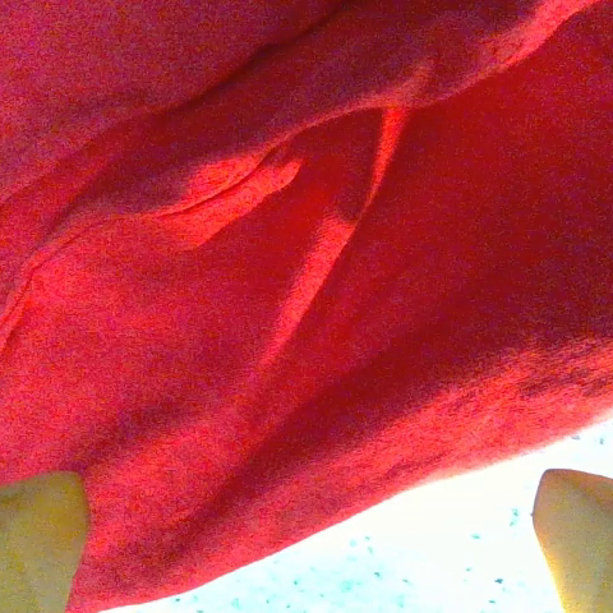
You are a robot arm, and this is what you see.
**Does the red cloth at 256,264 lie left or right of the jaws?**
To bring the tool in line with the red cloth at 256,264, nudge it left.

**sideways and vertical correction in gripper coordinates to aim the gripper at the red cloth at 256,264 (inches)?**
Aligning the claw with the red cloth at 256,264 in the gripper's own frame takes 0.5 inches left and 1.0 inches up.

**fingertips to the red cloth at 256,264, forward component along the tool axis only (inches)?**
Projected onto the approach axis, the distance from the fingertips to the red cloth at 256,264 comes to 2.0 inches.

